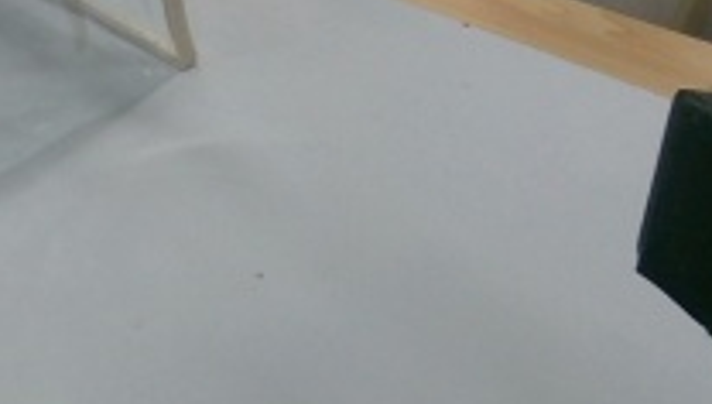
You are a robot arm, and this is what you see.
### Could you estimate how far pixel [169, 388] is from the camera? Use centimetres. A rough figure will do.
24 centimetres

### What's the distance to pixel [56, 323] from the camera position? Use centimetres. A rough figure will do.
25 centimetres

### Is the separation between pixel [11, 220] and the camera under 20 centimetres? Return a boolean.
false

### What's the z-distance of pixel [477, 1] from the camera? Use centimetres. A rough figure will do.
47 centimetres

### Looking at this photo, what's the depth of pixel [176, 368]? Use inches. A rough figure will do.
10 inches

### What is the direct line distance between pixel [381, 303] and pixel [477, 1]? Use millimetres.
260 millimetres

